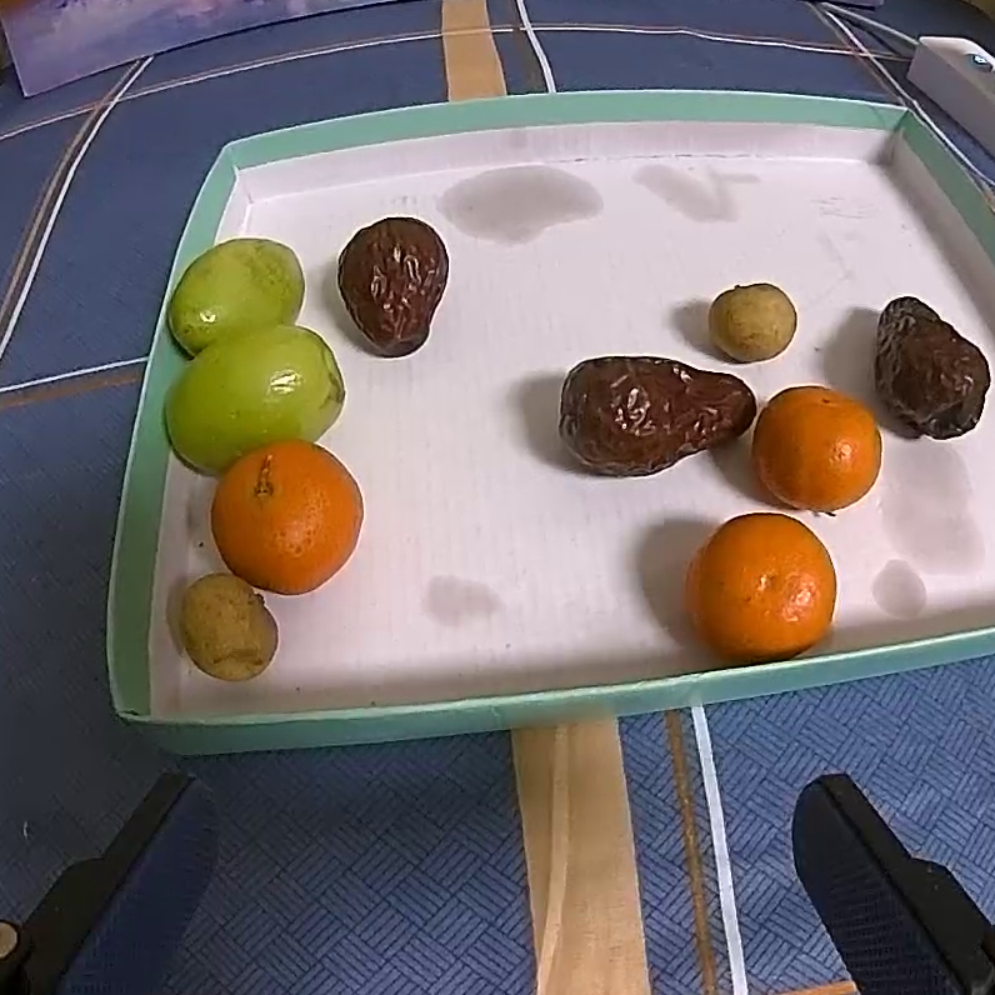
The width of the wrinkled dark fruit at (395,283) is 0.035 m.
Depth comparison of the small brownish fruit at (229,628) and the wrinkled dark fruit at (395,283): the farther is the wrinkled dark fruit.
The estimated distance from the wrinkled dark fruit at (395,283) to the small round fruit at (750,323) is 0.106 m.
